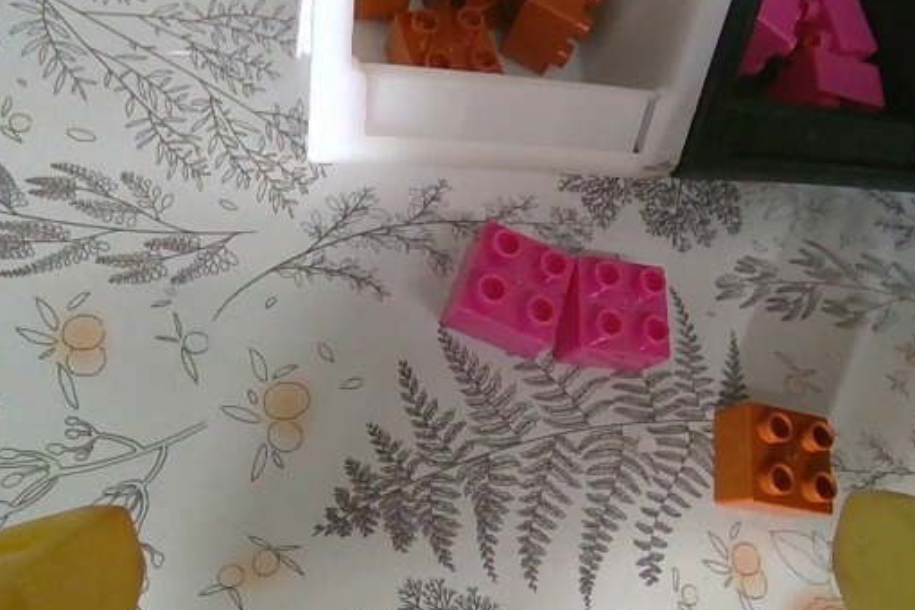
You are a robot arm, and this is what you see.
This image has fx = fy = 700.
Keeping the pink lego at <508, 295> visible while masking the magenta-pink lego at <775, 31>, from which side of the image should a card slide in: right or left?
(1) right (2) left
(1)
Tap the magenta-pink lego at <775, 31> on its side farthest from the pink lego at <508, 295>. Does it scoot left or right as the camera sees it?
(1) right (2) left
(2)
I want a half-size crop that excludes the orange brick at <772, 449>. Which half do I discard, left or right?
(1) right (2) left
(1)
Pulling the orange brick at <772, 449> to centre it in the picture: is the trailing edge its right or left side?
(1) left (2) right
(2)
